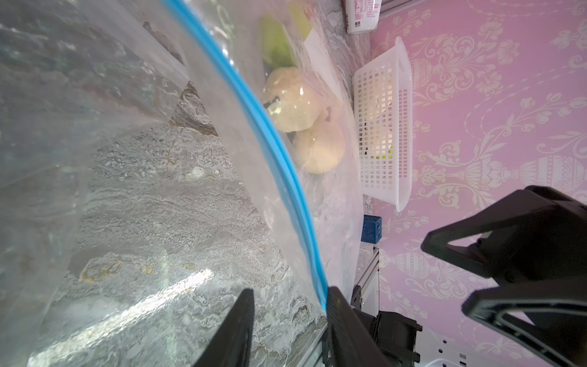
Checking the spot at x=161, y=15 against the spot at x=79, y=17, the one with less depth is the spot at x=79, y=17.
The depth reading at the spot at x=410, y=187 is 24.8 inches.
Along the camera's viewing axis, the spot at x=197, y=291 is 7.8 inches out.
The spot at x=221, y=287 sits 8.7 inches from the camera.
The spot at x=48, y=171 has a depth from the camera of 4.8 inches.
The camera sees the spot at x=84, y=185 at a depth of 5.3 inches.
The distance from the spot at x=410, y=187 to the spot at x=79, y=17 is 28.2 inches.
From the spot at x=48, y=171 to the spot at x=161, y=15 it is 5.4 inches.
